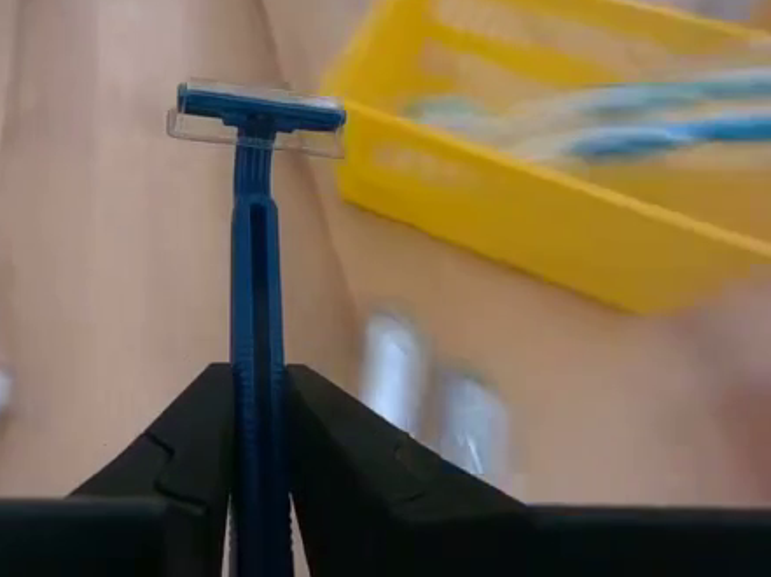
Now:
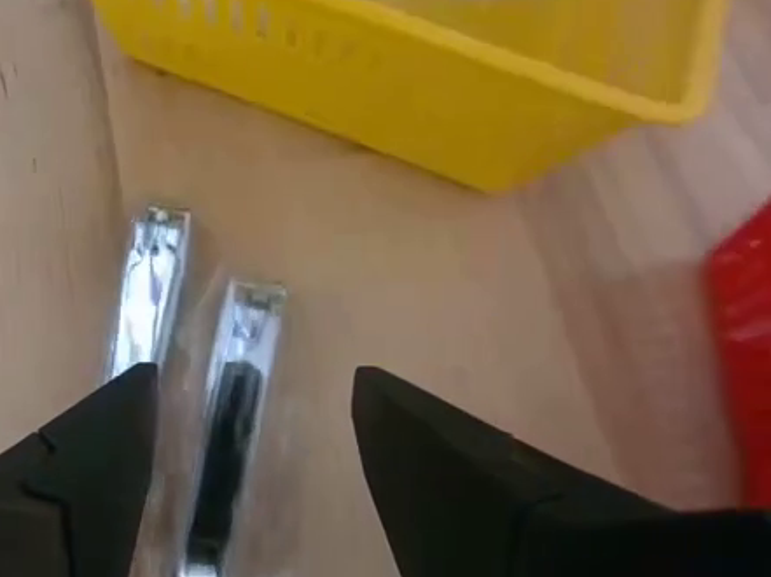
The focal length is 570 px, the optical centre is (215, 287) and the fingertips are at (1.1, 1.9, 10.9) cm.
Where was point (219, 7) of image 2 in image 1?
[433, 169]
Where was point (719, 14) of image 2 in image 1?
out of view
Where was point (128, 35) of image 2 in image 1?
[348, 182]
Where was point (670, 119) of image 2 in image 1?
out of view
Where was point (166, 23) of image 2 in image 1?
[383, 176]
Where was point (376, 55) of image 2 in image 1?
[560, 209]
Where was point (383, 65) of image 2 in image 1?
[564, 217]
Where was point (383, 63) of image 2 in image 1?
[564, 216]
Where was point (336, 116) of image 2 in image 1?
[510, 248]
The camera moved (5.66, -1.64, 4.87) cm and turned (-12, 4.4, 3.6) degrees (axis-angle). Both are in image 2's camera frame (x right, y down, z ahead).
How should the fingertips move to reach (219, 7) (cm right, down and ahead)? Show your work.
Same point in image 1: (433, 169)
Lens distortion: small
Without the rotation = (433, 169) rotated by (12, -4.4, -3.6) degrees = (386, 29)
Shift in x = 386 - 219 = 167 px
Pixels from centre = 386 - 215 = 171 px
Depth = (focal length * move right - pixels from centre * move ahead) / shift = (570 * 5.66 - 171 * 4.87) / 167 = (3226.2 - 832.77) / 167 = 2393.43 / 167 = 14.3 cm
Right of the camera = (x - centre x) * depth / focal length = (219 - 215) * 14.3 / 570 = 0.1 cm
Down from the camera = (y - centre y) * depth / focal length = (7 - 287) * 14.3 / 570 = -7.0 cm
From the fingertips = (right, down, depth) - fingertips = (0.1, -7.0, 14.3) - (1.1, 1.9, 10.9) = (-1.0, -8.9, 3.4) cm
Between the fingers? no
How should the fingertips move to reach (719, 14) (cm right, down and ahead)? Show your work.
Same point in image 1: out of view, so can't triangulate
Depth ≈ 11.7 cm
Right of the camera ≈ 10.5 cm
Down from the camera ≈ -5.7 cm
From the fingertips = (right, down, depth) - fingertips = (10.5, -5.7, 11.7) - (1.1, 1.9, 10.9) = (9.4, -7.6, 0.8) cm
Between the fingers? no
